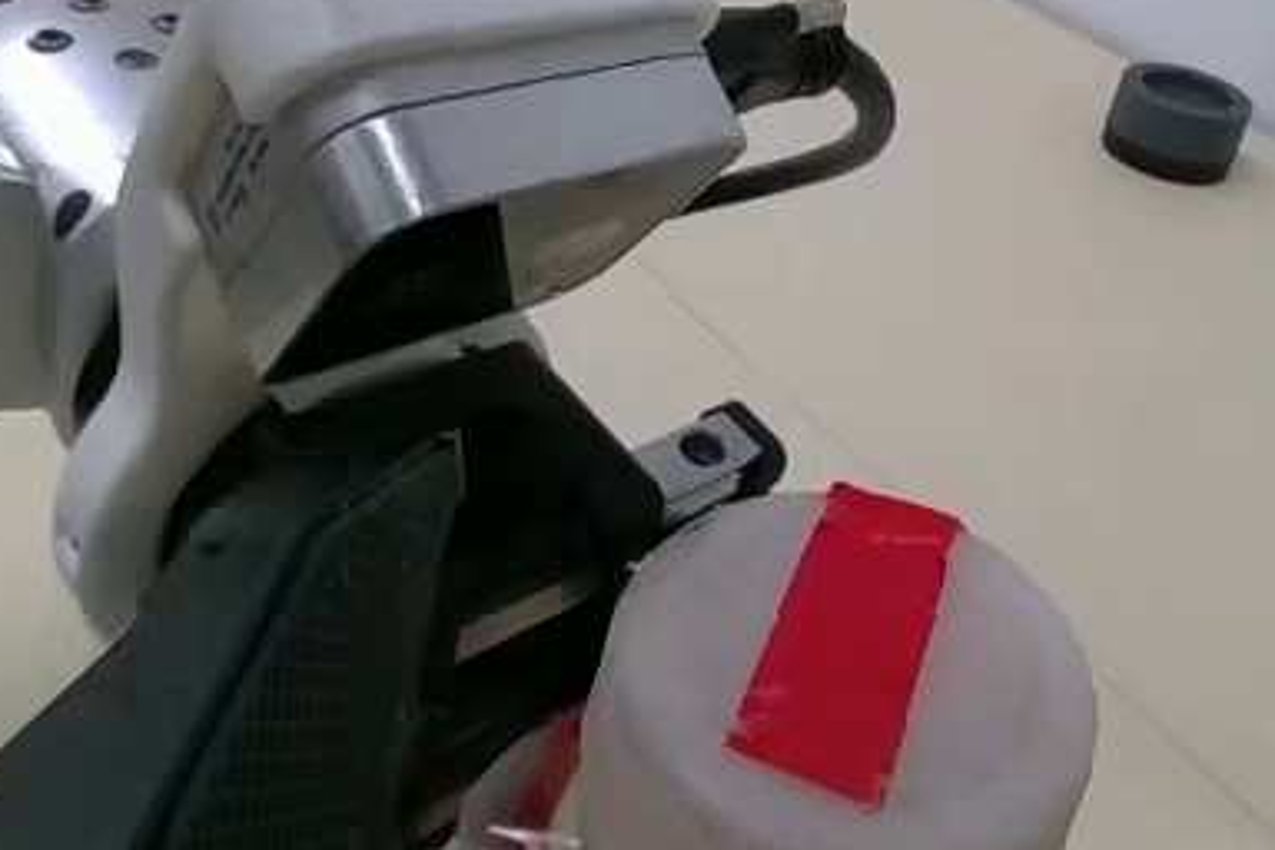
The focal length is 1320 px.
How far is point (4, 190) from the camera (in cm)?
17.9
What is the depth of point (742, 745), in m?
0.09
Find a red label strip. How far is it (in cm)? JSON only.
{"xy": [828, 698], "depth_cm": 9.5}
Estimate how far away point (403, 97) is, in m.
0.10
